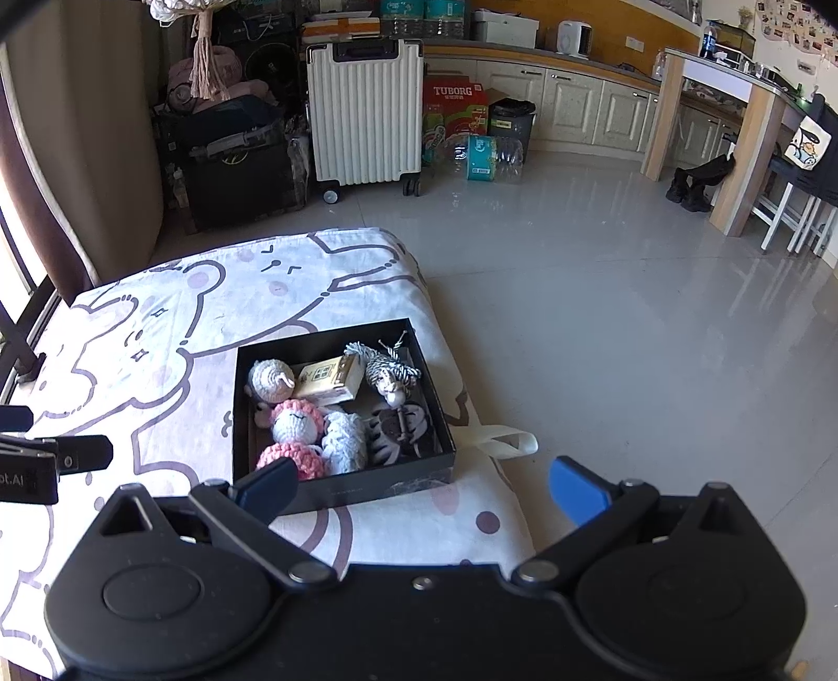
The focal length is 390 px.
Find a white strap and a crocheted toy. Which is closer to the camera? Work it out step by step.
White strap: pixel (519, 443), depth ~ 41.7 cm
Crocheted toy: pixel (344, 440), depth ~ 35.5 cm
Compare the depths: 35.5 < 41.7
Closer to the camera: crocheted toy
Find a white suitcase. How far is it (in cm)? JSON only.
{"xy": [365, 86], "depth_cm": 93.2}
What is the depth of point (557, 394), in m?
0.690
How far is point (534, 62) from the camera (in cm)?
133.9
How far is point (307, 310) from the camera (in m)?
0.550
